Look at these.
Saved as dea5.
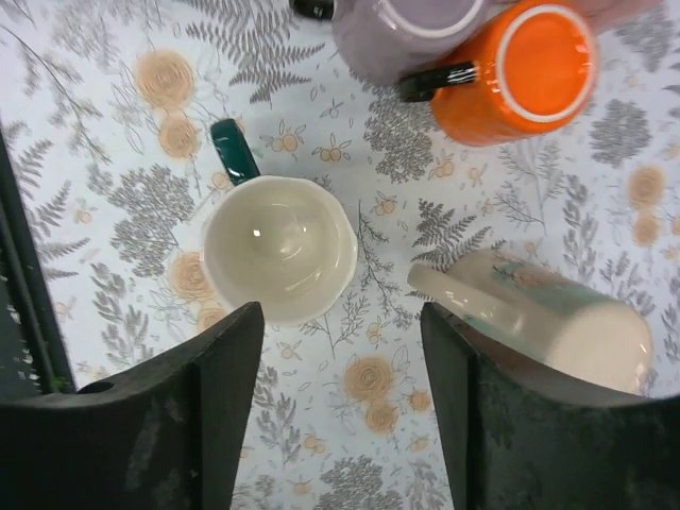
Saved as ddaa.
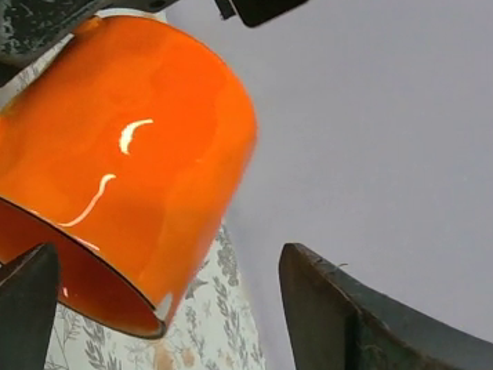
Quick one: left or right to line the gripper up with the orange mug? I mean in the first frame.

right

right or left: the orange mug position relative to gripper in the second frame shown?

left

